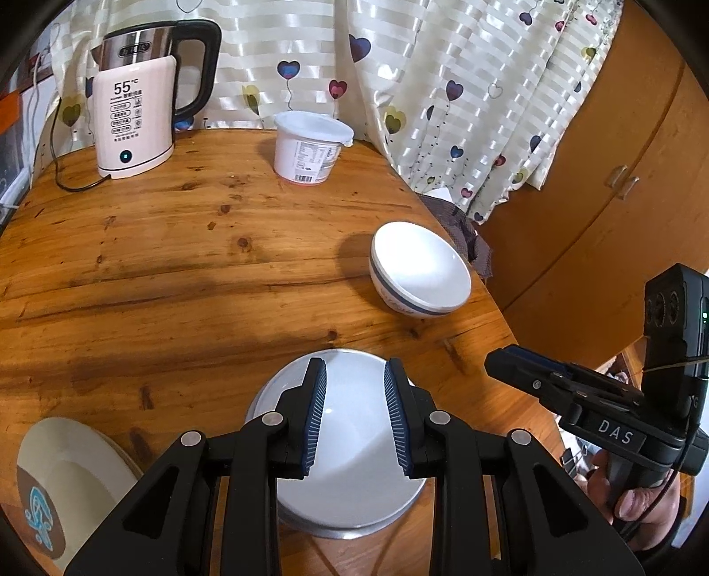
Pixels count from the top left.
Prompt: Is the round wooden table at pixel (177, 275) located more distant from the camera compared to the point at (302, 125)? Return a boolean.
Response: false

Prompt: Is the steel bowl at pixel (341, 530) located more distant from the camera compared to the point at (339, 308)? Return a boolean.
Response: false

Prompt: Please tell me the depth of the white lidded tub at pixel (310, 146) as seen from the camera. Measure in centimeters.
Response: about 32.1cm

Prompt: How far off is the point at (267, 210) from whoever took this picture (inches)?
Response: about 12.6in

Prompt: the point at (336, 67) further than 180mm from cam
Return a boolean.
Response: true

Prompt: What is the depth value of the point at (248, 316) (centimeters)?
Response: about 23.1cm

